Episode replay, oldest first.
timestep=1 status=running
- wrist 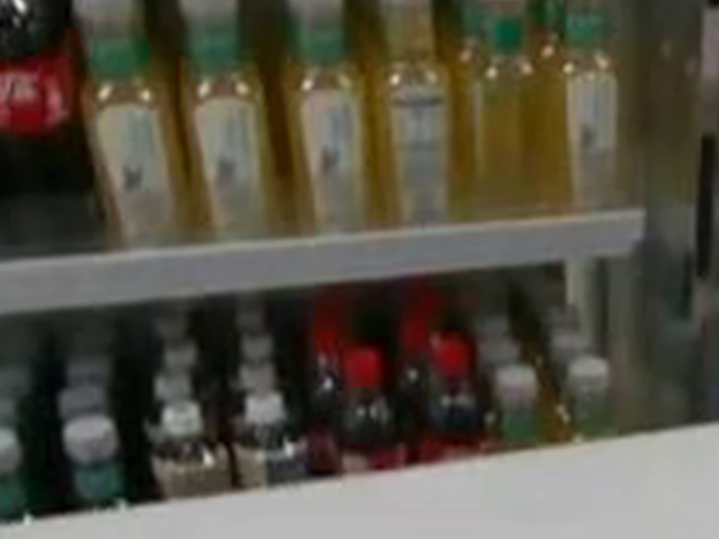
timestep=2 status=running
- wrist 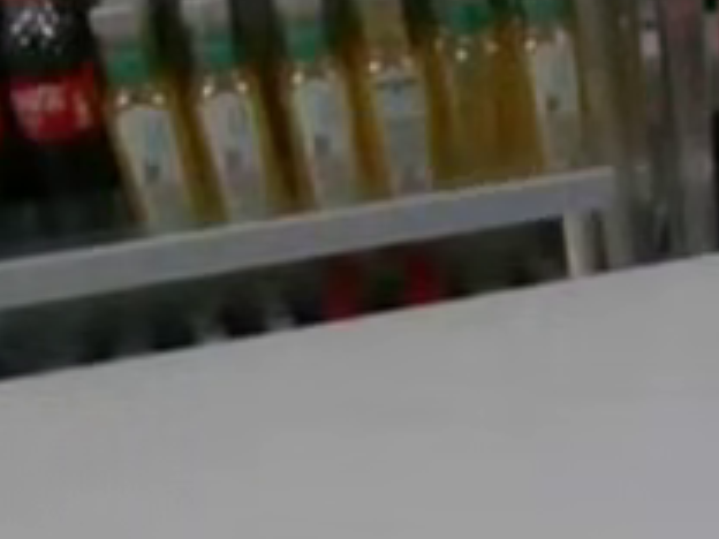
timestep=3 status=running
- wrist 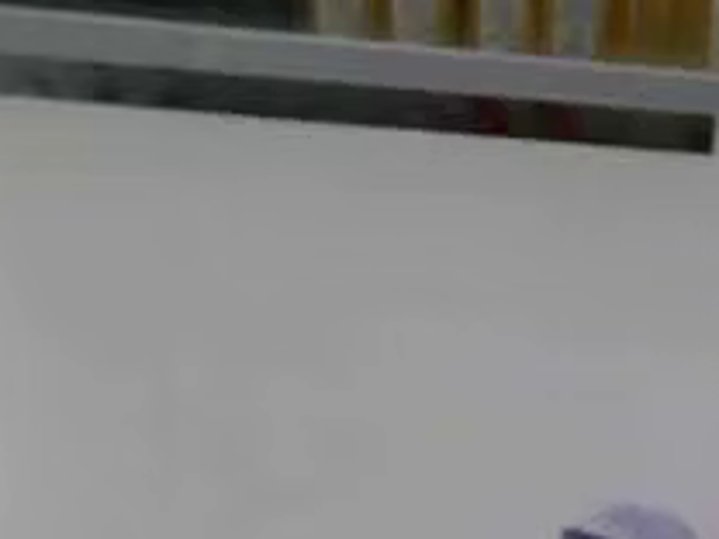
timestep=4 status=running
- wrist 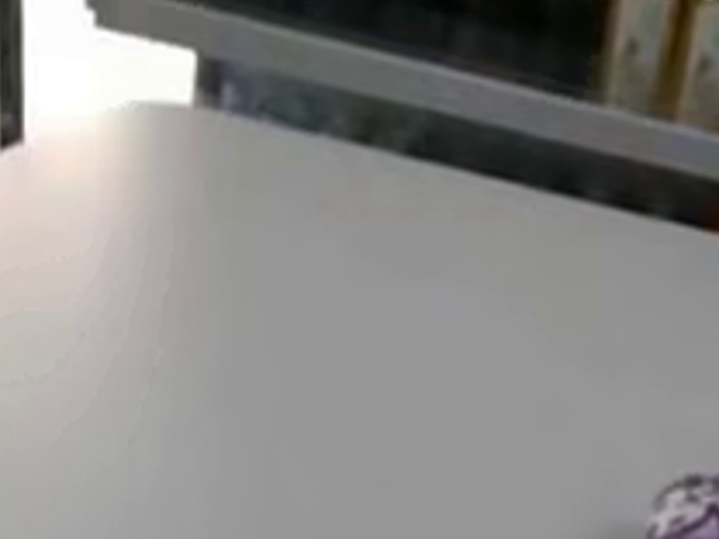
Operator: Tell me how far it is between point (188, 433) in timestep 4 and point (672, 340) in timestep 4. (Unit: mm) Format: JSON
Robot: {"estimate_mm": 191}
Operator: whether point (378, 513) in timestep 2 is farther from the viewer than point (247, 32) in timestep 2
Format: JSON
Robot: {"estimate": false}
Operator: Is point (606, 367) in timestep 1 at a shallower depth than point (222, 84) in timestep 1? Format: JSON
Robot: {"estimate": false}
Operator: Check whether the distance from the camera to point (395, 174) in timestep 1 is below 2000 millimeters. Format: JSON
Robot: {"estimate": true}
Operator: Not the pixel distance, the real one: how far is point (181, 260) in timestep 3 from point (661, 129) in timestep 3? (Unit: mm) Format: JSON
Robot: {"estimate_mm": 988}
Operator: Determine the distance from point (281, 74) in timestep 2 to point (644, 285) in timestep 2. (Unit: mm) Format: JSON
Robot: {"estimate_mm": 606}
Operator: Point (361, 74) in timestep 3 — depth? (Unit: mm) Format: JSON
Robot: {"estimate_mm": 1112}
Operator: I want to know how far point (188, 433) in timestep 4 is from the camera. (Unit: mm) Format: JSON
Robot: {"estimate_mm": 324}
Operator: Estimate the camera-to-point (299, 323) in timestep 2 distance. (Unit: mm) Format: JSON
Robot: {"estimate_mm": 1265}
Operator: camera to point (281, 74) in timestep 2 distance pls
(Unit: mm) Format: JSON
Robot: {"estimate_mm": 1094}
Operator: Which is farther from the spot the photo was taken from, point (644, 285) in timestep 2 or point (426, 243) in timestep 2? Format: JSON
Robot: {"estimate": "point (426, 243) in timestep 2"}
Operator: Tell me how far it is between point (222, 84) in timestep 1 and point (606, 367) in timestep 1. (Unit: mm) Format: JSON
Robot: {"estimate_mm": 450}
